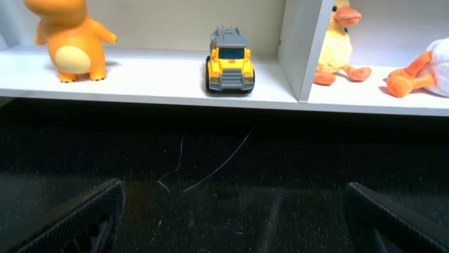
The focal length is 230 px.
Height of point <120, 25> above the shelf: 0.043 m
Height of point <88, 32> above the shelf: 0.066 m
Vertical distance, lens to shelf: 0.139 m
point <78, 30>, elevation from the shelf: 0.070 m
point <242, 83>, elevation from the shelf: 0.025 m
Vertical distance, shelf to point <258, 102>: 0.000 m
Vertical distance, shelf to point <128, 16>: 0.059 m
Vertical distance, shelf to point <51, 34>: 0.067 m
